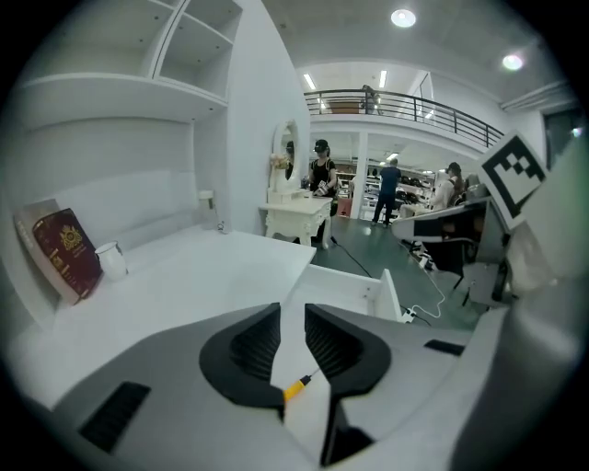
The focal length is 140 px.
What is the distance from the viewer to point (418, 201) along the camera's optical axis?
2.98 m

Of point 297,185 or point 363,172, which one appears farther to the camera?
point 363,172

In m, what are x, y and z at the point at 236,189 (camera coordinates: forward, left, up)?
(0.849, 0.376, 0.296)

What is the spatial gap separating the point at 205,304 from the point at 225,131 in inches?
22.32

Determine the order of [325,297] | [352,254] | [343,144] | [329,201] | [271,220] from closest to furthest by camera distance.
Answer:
[325,297], [271,220], [329,201], [352,254], [343,144]

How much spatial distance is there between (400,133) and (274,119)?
147.24 inches

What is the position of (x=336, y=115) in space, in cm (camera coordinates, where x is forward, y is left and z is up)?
(305.0, -116.5, 332.1)

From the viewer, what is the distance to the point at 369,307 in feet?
1.23

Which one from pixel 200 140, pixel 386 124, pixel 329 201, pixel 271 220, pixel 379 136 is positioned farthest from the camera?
pixel 379 136

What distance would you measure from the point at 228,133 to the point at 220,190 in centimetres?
23.0

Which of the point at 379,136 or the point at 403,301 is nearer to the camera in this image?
the point at 403,301

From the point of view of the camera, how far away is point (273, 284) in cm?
29.4

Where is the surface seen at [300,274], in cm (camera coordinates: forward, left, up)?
(33.0, -1.5, -9.7)

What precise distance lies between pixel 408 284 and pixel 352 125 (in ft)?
13.07

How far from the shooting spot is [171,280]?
0.27m

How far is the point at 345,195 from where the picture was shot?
4336mm

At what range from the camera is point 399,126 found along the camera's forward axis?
2.55m

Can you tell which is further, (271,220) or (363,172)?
(363,172)

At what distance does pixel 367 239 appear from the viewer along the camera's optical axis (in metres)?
2.62

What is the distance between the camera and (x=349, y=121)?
9.969ft

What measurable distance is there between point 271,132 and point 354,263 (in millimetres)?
1857

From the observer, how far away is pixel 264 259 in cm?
38.5

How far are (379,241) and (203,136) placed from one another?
9.938ft
